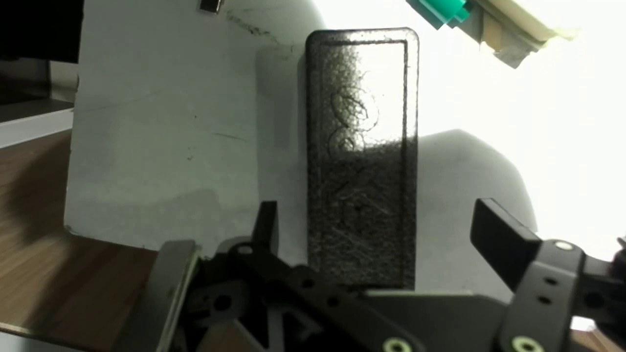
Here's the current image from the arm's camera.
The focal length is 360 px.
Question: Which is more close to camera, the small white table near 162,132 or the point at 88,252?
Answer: the small white table near 162,132

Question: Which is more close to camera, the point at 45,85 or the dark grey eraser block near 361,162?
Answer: the dark grey eraser block near 361,162

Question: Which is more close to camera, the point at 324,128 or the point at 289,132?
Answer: the point at 324,128

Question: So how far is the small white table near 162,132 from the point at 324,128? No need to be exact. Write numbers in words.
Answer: ten centimetres

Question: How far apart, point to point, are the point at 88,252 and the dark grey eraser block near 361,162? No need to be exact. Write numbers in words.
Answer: forty-three centimetres

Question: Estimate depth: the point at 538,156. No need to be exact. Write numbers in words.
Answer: eighteen centimetres

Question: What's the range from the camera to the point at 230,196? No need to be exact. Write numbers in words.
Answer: twenty centimetres

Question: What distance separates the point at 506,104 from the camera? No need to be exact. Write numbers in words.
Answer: seventeen centimetres

